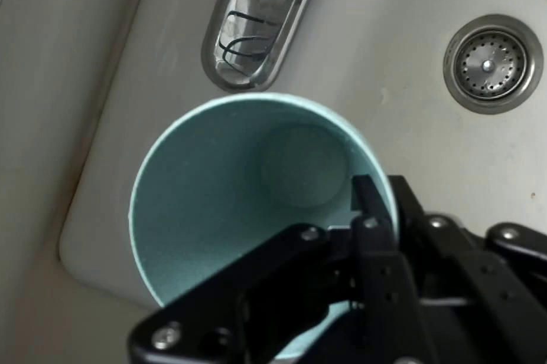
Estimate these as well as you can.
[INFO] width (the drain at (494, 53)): 11.2 cm
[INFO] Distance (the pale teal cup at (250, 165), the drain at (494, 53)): 38.8 cm
